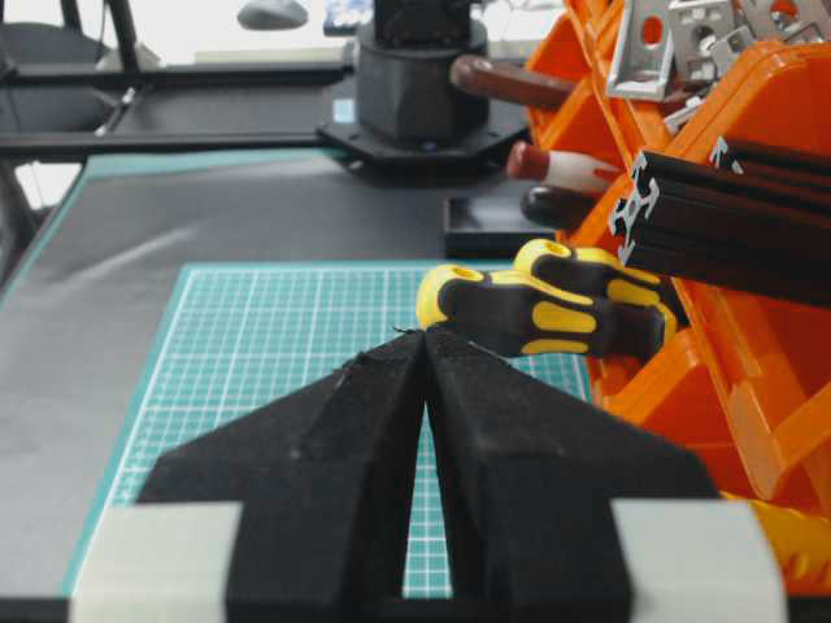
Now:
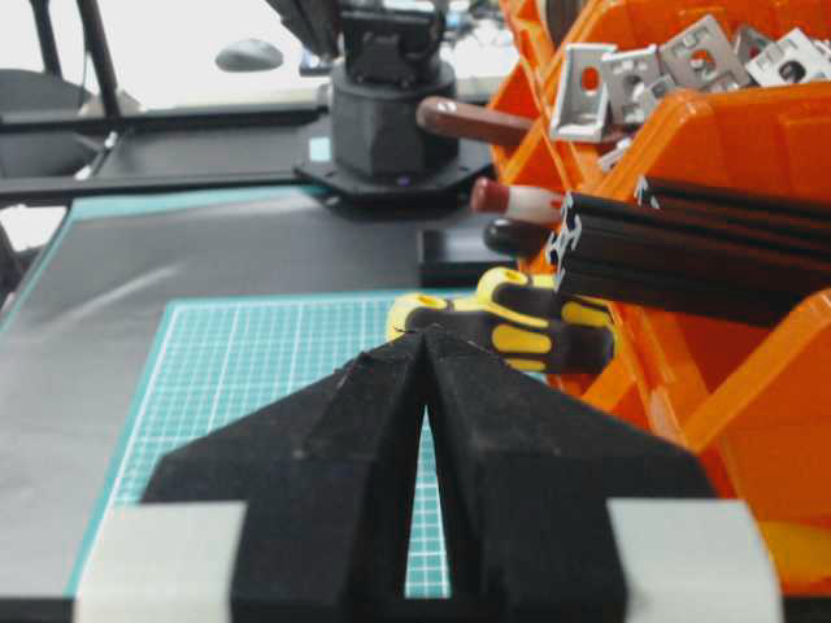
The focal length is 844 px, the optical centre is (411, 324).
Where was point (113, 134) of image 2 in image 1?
[131, 90]
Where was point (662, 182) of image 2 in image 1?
[744, 144]
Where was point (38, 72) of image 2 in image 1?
[57, 26]
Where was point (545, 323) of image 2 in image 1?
[590, 301]
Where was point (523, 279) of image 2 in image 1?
[566, 252]
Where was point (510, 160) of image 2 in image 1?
[549, 124]
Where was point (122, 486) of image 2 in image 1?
[132, 455]
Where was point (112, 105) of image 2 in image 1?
[131, 60]
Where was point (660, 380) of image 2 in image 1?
[742, 373]
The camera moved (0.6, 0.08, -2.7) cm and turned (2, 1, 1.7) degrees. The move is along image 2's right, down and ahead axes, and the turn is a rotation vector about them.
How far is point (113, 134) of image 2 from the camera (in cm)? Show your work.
In image 1: (131, 90)
Lens distortion: small
With the camera's turn undone = (131, 90) rotated by (-2, -1, -1.7) degrees = (111, 129)
Shift in y = 129 - 134 = -5 px, too small to triangulate
Estimated depth ≈ 90.7 cm
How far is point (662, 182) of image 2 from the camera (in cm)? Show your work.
In image 1: (744, 144)
Lens distortion: small
With the camera's turn undone = (744, 144) rotated by (-2, -1, -1.7) degrees = (720, 166)
Shift in x = 720 - 662 = 58 px
Pixels from centre = 720 - 411 = 309 px
Depth = (focal length * move right - pixels from centre * move ahead) / shift = (844 * 0.6 - 309 * (-2.7)) / 58 = (506.4 - (-834.3)) / 58 = 1340.7 / 58 = 23.1 cm
